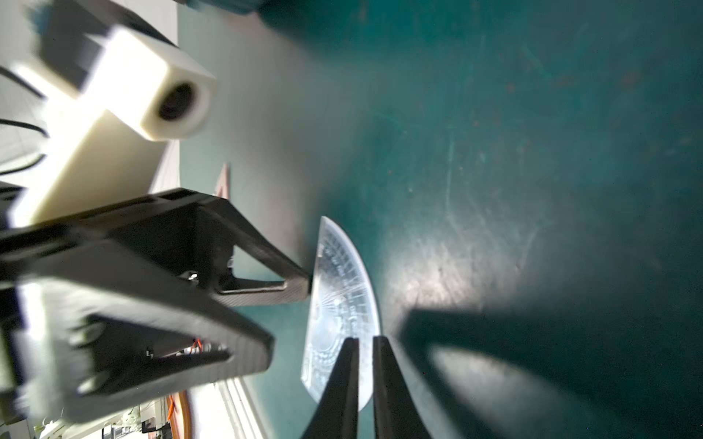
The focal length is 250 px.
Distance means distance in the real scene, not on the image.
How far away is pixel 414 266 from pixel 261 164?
0.161 meters

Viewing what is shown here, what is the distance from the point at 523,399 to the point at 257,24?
0.275 metres

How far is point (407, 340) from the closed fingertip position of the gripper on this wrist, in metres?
0.022

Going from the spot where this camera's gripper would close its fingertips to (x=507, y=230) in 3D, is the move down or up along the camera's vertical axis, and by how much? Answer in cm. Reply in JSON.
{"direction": "up", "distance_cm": 4.6}

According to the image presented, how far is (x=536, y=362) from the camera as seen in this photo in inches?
2.76

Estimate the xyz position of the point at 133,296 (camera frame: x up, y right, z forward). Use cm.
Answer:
(-2.8, -8.2, 9.0)

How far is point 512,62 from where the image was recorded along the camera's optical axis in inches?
2.85

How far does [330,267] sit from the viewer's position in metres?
0.140

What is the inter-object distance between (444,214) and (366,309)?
59 mm

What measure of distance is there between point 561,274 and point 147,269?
0.142 m

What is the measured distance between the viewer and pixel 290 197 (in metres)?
0.173

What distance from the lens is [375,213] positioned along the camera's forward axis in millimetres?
114

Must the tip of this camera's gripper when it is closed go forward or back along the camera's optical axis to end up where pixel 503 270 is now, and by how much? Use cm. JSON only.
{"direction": "back", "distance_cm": 1.9}

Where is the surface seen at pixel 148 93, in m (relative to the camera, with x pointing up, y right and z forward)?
(0.042, -0.077, 0.091)

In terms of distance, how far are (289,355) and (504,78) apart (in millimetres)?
194

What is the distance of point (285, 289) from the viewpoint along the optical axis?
0.145 m

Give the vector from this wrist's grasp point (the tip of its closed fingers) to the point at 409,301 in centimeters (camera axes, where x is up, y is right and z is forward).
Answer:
(1.8, 2.1, 0.6)

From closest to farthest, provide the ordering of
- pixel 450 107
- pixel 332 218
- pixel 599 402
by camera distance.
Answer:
1. pixel 599 402
2. pixel 450 107
3. pixel 332 218

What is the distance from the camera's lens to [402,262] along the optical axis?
10.4 centimetres

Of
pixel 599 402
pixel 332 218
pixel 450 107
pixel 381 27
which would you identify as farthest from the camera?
pixel 332 218

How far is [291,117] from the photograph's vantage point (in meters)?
0.169

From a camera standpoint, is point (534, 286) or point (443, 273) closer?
point (534, 286)

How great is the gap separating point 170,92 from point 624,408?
0.553 ft

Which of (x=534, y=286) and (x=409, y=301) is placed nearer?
(x=534, y=286)

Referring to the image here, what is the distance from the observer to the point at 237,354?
102 millimetres

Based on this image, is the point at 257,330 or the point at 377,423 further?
the point at 257,330

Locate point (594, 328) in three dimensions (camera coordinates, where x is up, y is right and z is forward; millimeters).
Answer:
(-26, 59, 61)
